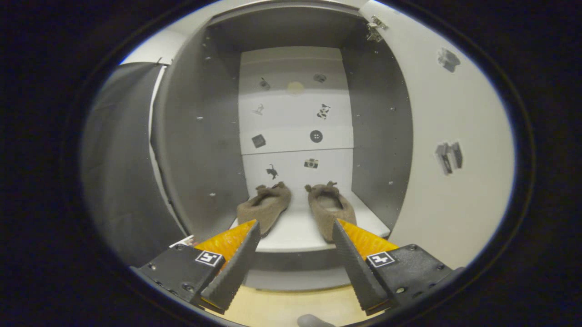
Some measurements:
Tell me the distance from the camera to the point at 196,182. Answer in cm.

It's 20.4 cm away.

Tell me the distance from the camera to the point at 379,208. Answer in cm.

It's 28.4 cm away.

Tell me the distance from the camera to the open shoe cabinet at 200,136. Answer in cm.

It's 22.0 cm away.

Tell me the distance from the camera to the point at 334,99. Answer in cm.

It's 41.3 cm away.

